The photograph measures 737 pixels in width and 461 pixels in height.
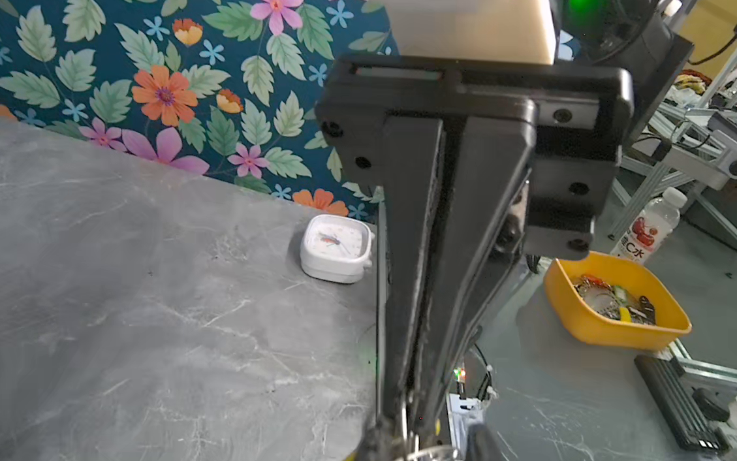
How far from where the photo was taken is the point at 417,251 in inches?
4.89

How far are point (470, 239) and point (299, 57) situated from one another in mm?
599

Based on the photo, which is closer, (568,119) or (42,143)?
(568,119)

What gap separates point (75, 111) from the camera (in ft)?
2.328

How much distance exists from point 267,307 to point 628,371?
0.546 meters

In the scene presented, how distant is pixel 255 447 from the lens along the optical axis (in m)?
0.432

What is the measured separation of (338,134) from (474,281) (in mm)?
69

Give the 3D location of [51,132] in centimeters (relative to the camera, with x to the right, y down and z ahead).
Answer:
(-42.3, -12.8, 65.7)

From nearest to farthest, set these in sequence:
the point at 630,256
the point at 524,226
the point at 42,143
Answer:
the point at 524,226 → the point at 42,143 → the point at 630,256

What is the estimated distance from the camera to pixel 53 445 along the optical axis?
1.285 feet

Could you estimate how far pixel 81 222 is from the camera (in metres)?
0.559

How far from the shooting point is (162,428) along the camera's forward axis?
0.422 meters

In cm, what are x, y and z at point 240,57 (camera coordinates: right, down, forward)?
(-18.2, -23.8, 65.9)

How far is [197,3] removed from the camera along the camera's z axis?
0.619m

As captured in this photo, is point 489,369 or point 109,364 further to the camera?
point 489,369

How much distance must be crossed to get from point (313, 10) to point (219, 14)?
0.127 m

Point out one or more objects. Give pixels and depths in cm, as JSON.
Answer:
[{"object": "white square clock", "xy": [336, 249], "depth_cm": 60.7}]

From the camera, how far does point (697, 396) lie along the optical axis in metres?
0.640
